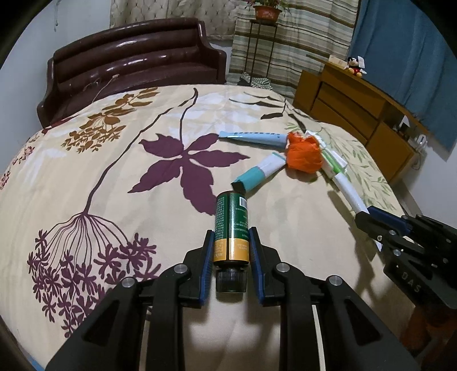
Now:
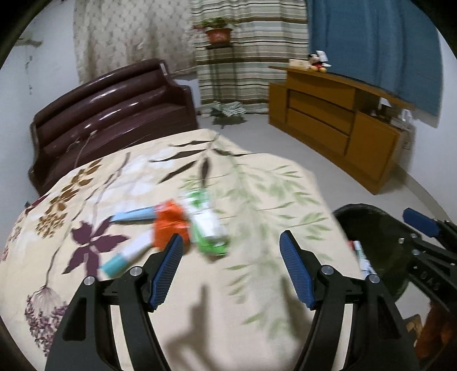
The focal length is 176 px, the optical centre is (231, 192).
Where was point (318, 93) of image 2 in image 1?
[350, 94]
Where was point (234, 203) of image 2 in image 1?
hidden
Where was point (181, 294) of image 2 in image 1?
[322, 213]
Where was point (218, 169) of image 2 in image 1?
[309, 125]
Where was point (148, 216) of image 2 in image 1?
[270, 141]
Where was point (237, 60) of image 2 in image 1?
[276, 40]
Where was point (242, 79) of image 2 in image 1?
[276, 59]
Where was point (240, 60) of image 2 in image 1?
[279, 41]
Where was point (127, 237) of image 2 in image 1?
[246, 156]
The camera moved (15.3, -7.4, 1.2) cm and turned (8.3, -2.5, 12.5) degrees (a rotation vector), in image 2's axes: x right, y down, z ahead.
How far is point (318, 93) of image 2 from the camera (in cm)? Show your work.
Same point in image 1: (350, 94)
Lens distortion: too large to triangulate
Estimated depth ≈ 104.5 cm
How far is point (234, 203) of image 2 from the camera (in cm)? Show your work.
Same point in image 1: hidden, so can't triangulate
Estimated depth ≈ 22.5 cm
